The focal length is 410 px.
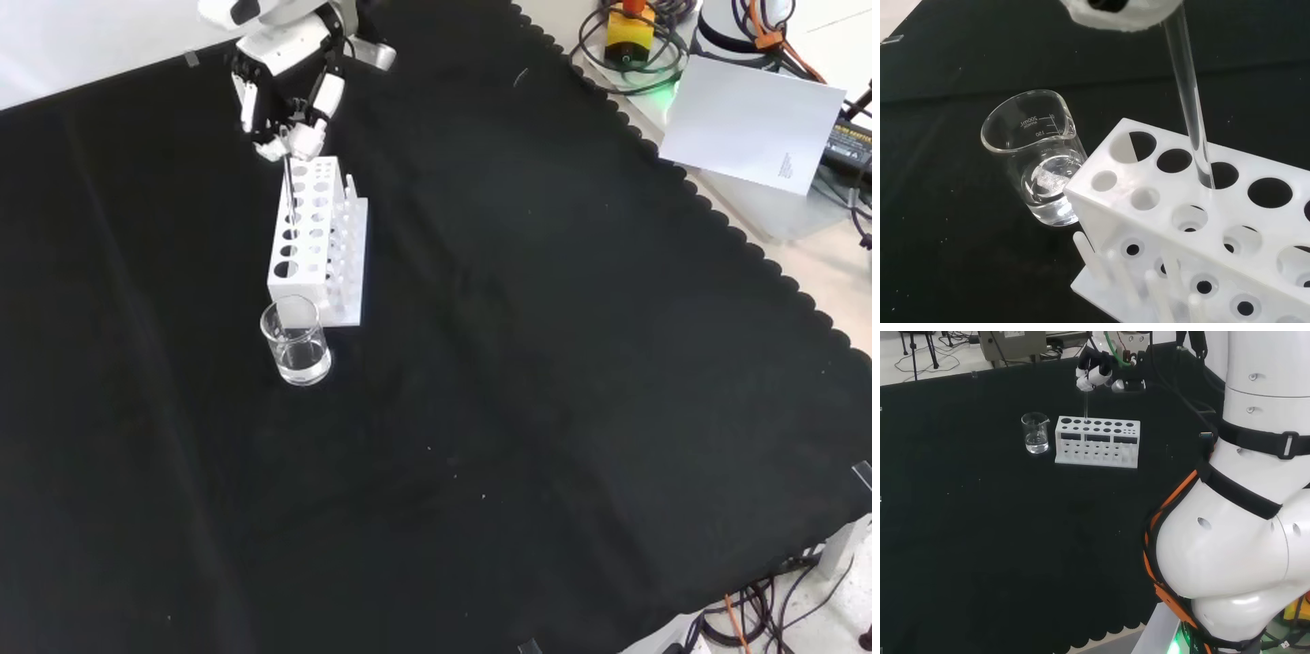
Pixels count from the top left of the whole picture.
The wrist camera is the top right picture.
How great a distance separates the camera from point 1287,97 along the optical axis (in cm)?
38.2

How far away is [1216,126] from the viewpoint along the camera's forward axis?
0.381m

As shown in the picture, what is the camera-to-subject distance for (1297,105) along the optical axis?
0.372 meters

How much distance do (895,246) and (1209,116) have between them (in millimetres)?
322

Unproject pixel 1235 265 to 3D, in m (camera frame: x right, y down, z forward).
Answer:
(0.066, 0.049, 0.196)

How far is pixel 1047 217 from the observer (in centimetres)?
34.7

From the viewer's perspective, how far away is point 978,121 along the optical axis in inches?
19.46

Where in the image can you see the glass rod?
(1190, 101)

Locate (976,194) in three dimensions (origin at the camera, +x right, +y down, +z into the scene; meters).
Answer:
(-0.120, 0.032, 0.411)

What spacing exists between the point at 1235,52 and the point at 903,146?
1.317ft

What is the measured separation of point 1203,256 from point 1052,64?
0.387 m

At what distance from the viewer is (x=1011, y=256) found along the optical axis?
347 mm

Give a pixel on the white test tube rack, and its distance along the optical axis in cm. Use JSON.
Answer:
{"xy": [1203, 236], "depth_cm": 21.2}

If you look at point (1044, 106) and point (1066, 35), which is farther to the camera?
point (1066, 35)

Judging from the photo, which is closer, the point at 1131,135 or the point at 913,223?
the point at 1131,135

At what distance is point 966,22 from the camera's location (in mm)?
703

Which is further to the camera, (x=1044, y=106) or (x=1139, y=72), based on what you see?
(x=1139, y=72)

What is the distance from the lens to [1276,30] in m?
0.453

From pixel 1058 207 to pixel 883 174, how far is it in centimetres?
25.9
